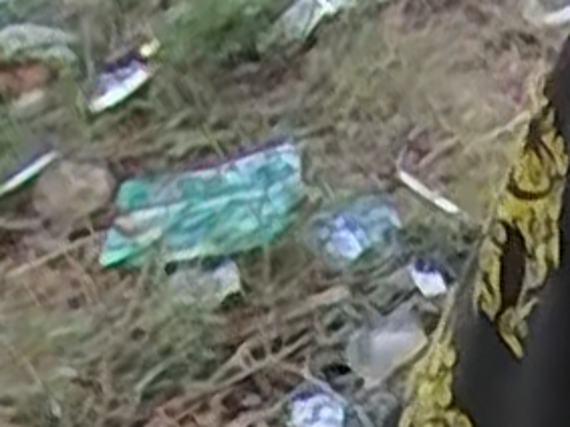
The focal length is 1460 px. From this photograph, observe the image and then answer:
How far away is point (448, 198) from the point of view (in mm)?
1187

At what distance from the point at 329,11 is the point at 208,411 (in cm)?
53.6

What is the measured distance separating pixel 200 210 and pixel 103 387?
0.667 ft

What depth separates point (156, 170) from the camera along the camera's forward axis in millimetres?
1278

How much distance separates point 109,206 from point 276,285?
200 mm

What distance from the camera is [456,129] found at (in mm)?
1286

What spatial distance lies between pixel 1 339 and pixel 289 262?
0.231 meters

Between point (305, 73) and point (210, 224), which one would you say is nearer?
point (210, 224)

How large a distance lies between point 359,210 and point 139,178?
0.673 feet

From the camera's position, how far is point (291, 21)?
1.449 metres

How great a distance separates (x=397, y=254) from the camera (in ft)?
3.780

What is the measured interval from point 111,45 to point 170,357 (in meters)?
0.493

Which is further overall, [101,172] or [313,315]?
[101,172]

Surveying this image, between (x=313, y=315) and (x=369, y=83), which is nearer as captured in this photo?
(x=313, y=315)

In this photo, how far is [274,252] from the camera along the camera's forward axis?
1.167 meters

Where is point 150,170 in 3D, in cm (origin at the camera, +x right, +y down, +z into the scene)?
(-11.7, -3.7, 128.6)

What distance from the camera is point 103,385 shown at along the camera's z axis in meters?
1.080

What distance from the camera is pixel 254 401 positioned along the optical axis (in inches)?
41.00

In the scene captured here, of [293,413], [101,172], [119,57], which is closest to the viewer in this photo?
[293,413]

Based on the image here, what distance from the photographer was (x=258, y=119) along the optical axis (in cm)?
128.8

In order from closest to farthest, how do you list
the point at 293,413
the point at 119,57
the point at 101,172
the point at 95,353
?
the point at 293,413 → the point at 95,353 → the point at 101,172 → the point at 119,57

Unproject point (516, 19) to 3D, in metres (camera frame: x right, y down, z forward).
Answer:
(0.222, -0.186, 1.393)

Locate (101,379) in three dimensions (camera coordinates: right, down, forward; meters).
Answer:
(-0.135, 0.122, 1.082)
